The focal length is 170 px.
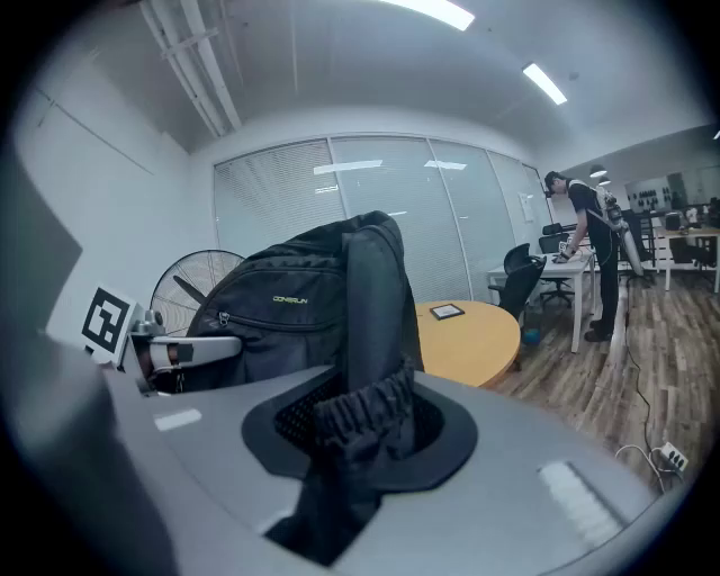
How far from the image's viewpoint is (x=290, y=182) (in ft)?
4.04

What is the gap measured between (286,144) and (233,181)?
0.56 m

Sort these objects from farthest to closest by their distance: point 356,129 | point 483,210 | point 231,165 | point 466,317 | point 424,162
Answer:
1. point 483,210
2. point 424,162
3. point 356,129
4. point 231,165
5. point 466,317

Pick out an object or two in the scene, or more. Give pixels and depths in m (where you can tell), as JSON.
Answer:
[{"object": "backpack", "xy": [287, 298]}, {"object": "table", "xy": [467, 339], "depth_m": 0.571}]

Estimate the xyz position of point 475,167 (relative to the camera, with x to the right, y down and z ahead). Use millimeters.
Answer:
(1458, -1513, 1693)

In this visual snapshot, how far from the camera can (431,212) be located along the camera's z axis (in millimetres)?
1527

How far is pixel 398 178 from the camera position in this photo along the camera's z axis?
4.738 feet

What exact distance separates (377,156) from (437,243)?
1013mm

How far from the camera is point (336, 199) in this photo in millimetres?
1324

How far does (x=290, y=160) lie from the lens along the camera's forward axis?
1.22 meters

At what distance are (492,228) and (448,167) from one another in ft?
2.99

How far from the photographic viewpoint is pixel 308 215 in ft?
4.19

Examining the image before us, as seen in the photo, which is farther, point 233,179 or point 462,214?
point 462,214

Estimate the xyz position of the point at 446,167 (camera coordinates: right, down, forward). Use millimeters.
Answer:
(945, -1321, 1577)

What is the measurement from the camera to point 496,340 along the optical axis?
0.49 metres

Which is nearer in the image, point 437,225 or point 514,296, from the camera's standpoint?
point 514,296

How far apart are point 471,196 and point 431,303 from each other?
148.6 cm

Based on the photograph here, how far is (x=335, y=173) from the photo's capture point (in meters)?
1.31
